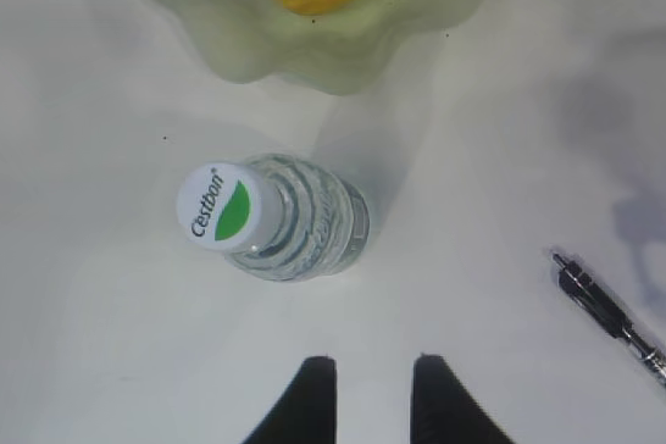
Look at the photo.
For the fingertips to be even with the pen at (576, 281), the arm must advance 21.3 centimetres.
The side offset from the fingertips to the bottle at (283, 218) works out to 3.2 centimetres left.
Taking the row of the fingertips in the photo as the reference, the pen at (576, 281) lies above it.
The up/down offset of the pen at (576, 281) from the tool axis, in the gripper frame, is 7.1 centimetres down.
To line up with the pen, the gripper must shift right.
